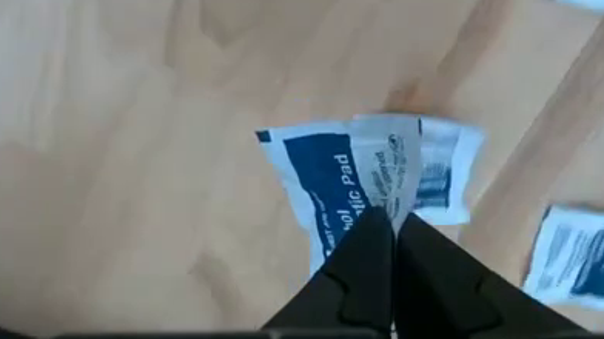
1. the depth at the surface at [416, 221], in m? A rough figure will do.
0.10 m
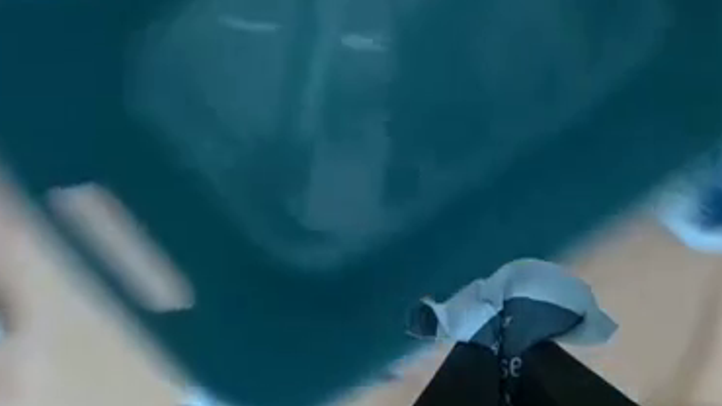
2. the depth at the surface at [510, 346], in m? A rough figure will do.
0.10 m
